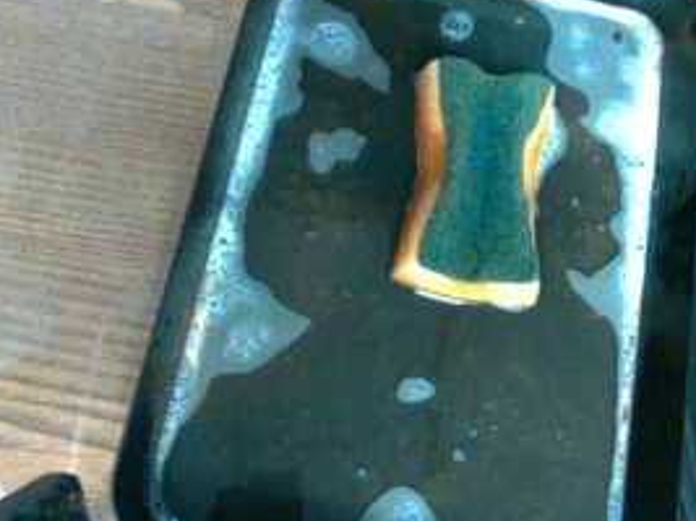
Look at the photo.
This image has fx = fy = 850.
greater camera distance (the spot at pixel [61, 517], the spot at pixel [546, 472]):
the spot at pixel [546, 472]
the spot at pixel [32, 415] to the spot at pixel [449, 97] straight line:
18.9 centimeters
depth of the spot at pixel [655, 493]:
30.1 centimeters
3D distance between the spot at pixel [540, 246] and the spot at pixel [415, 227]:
5.8 centimeters
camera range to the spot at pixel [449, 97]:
32.3 centimeters
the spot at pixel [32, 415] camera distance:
31.0 centimeters
